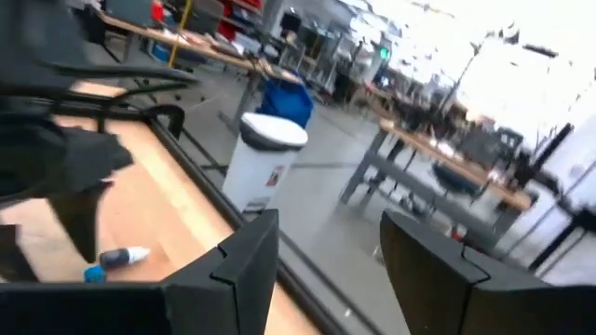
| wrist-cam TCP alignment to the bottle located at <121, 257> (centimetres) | 20.3 left / 14.6 down |
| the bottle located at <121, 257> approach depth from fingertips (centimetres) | 17.1 |
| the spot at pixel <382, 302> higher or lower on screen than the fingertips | lower |
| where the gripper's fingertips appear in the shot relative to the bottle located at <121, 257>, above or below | above |
